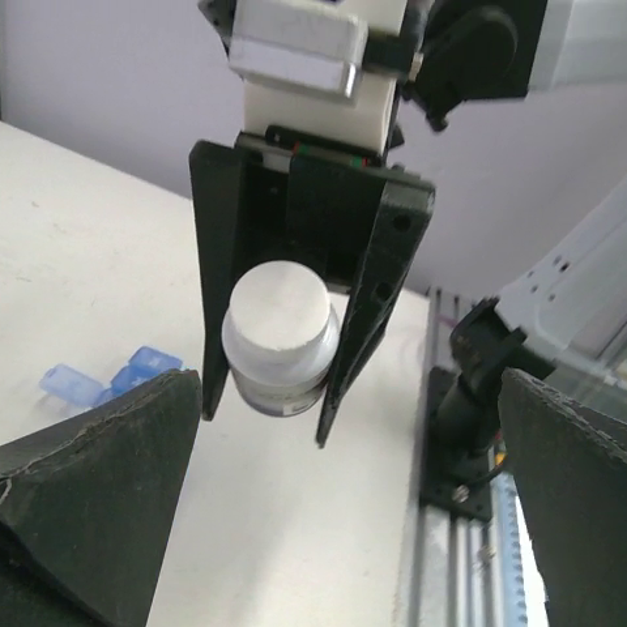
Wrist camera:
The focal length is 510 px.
What distance along the pointing axis separates the jaws from the white plastic bottle? Give it in cm. Just the number.
3.9
Can you see if the white plastic bottle is left of the fingertips? Answer yes or no.
Yes
